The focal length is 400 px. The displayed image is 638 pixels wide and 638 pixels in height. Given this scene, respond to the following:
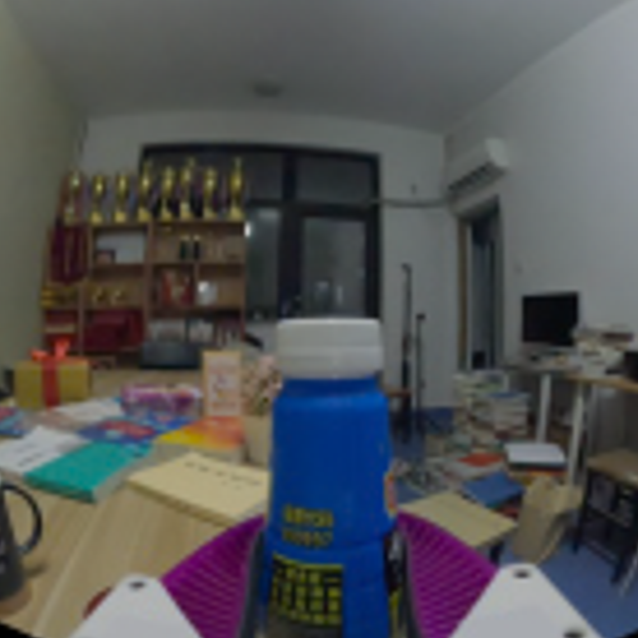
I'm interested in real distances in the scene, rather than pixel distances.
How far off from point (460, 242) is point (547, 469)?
275.3 cm

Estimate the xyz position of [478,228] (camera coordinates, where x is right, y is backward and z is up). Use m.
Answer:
(1.575, -3.748, 0.927)

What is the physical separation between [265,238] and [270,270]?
30.0 cm

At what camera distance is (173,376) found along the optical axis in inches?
60.77

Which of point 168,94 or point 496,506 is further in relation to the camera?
point 168,94

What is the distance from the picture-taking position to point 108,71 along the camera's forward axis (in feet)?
8.075

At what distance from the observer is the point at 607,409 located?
192.0 cm

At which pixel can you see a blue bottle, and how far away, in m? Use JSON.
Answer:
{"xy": [330, 538], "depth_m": 0.098}

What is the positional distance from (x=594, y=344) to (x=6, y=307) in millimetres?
3653

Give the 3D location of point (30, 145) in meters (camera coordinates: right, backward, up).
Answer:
(-2.182, -2.224, 1.382)

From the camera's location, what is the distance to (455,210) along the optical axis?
3.864 meters

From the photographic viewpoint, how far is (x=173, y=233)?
3273mm

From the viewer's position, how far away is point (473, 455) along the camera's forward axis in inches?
76.44

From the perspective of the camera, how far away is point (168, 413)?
792 millimetres

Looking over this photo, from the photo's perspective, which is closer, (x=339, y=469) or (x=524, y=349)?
(x=339, y=469)

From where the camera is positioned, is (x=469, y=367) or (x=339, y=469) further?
(x=469, y=367)

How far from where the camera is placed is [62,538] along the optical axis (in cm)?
29.1

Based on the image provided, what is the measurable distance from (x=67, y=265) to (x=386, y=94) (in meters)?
3.185
